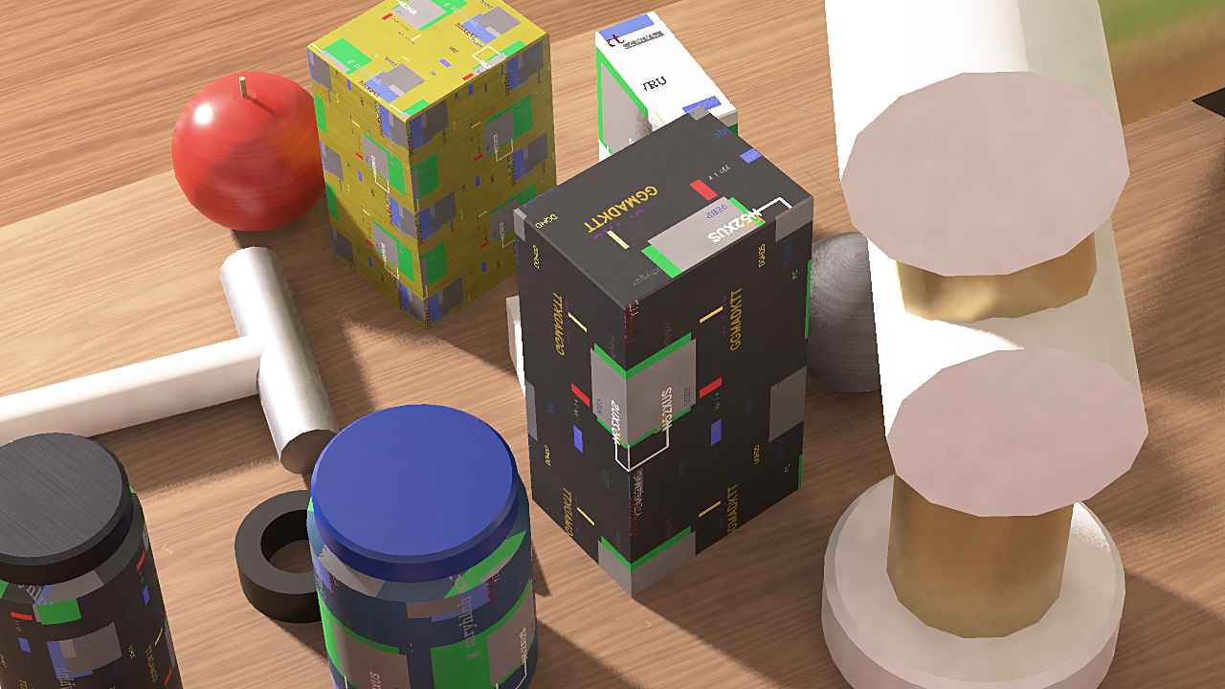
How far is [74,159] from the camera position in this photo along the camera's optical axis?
7.880 ft

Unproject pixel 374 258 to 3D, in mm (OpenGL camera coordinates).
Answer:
(-102, 37, -1206)

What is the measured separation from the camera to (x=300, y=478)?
115.1 cm

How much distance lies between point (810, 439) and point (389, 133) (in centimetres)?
21.4

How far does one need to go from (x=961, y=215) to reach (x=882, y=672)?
0.799 feet

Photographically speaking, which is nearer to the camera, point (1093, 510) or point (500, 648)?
point (500, 648)

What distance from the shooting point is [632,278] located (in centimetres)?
99.2

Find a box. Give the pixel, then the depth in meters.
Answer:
[433,144], 1.135 meters

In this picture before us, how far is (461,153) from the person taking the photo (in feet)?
3.78

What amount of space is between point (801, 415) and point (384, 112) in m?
0.21

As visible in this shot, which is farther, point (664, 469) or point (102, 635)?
point (664, 469)

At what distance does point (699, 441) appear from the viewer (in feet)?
3.50

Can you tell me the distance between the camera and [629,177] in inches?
40.45

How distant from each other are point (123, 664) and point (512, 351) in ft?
0.86

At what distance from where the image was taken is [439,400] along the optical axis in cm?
117.8

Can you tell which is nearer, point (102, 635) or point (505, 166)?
point (102, 635)

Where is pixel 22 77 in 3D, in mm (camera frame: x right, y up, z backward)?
(-521, 236, -2475)

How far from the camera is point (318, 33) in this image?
8.221 feet
